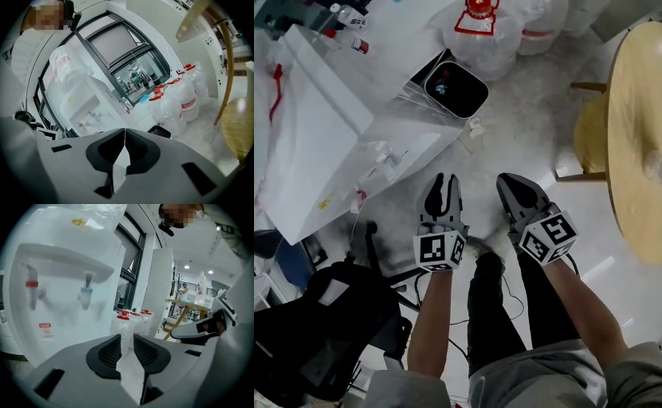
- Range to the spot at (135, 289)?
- 128.9 cm
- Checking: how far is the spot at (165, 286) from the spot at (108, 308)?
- 107.3 cm
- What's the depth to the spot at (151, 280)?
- 108.0 cm
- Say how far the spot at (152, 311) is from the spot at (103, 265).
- 107.7 cm
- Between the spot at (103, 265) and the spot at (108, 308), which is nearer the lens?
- the spot at (103, 265)
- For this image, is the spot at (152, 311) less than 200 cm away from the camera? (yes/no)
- yes
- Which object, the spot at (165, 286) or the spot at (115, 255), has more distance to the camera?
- the spot at (165, 286)
